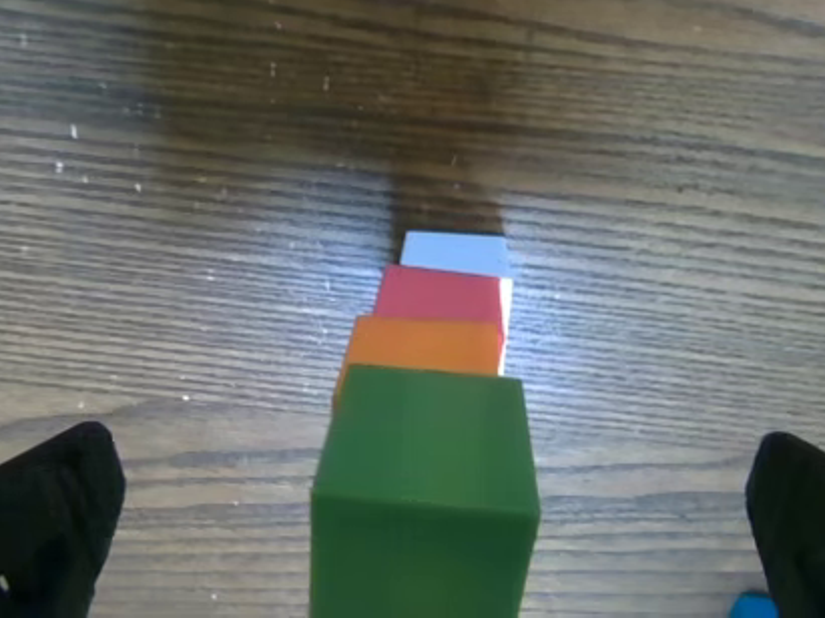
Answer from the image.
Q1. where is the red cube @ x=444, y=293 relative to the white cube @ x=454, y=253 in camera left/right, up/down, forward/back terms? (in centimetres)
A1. Left by 0.3 cm, down by 0.9 cm, back by 2.9 cm.

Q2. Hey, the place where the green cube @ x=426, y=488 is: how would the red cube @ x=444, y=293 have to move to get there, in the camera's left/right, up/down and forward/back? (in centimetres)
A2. Left by 0.3 cm, down by 2.0 cm, back by 5.7 cm.

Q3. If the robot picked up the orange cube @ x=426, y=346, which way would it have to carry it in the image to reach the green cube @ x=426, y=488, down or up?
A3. Down.

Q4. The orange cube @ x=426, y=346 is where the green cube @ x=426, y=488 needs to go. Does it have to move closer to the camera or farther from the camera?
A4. Farther.

